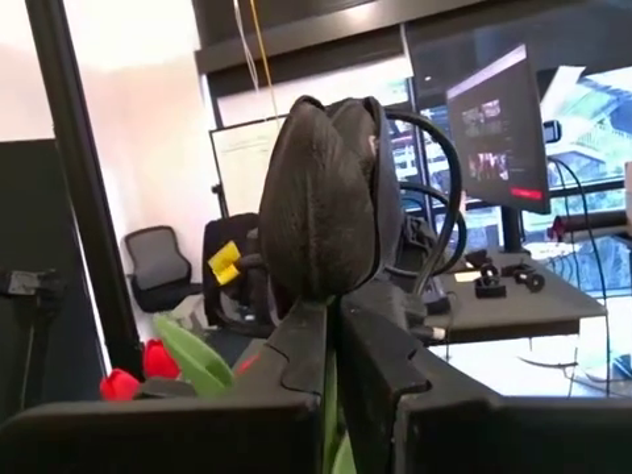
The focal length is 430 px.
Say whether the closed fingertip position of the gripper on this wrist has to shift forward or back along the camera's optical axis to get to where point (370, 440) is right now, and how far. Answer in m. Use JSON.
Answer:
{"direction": "back", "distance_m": 0.035}

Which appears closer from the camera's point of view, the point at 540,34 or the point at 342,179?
the point at 342,179

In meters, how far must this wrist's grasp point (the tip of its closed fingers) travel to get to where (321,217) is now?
0.03

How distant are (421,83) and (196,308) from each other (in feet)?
7.87

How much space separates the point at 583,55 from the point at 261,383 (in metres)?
3.84

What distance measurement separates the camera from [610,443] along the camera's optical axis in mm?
37

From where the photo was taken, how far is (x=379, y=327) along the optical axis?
0.08 meters

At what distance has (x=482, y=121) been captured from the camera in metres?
1.04

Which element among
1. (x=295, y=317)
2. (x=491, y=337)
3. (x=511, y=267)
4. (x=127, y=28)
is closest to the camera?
(x=295, y=317)

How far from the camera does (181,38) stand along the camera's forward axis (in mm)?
3520

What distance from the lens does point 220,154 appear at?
3.30m

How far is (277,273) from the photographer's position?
0.327ft

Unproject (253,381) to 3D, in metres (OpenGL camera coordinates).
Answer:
(-0.009, -0.021, -0.062)

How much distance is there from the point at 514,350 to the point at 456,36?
2309 mm

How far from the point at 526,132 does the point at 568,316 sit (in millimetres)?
363

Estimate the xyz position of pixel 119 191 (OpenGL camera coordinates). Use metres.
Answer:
(-1.720, 0.397, -3.644)

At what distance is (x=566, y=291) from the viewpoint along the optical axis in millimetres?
927

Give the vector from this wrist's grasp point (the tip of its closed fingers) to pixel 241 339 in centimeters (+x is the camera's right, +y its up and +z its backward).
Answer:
(-39.4, -51.3, -209.8)

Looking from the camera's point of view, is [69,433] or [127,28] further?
[127,28]

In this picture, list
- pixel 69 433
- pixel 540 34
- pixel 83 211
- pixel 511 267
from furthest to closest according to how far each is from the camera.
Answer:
1. pixel 540 34
2. pixel 511 267
3. pixel 83 211
4. pixel 69 433

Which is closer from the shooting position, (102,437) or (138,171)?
(102,437)

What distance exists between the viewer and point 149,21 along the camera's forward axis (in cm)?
350.5

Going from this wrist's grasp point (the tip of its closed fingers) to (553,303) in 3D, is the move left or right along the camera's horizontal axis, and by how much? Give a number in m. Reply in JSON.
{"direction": "right", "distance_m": 0.477}

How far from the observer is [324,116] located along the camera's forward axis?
3.87 inches

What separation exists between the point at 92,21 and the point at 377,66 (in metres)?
2.42

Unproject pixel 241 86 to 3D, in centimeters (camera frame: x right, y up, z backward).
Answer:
(-63.2, 127.8, -358.8)

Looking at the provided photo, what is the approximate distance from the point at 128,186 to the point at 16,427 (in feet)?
13.21
